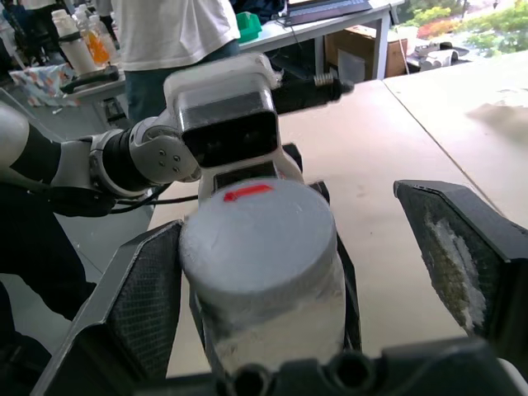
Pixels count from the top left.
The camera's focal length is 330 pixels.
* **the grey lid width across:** 1.7 inches.
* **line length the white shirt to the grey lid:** 38.6 inches.
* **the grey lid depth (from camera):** 3.6 inches.
